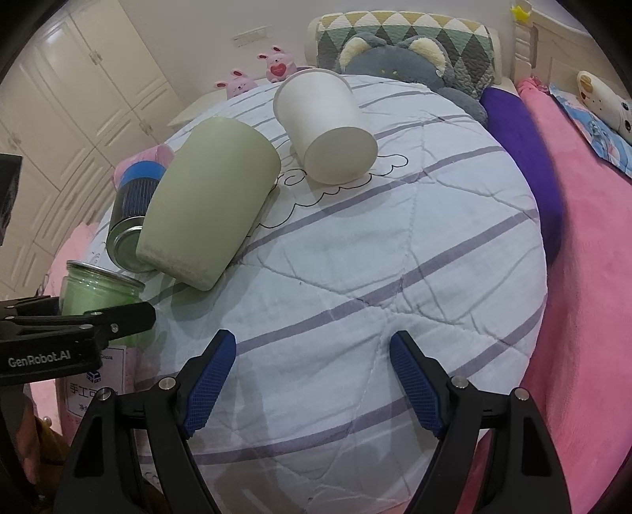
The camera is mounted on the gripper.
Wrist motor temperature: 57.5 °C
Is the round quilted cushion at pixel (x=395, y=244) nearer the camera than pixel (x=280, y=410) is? nope
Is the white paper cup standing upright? No, it's tipped over
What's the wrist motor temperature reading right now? The wrist motor is reading 57.5 °C.
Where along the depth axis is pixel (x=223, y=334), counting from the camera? 0.107 m
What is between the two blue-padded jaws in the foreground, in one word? Nothing
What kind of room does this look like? A bedroom
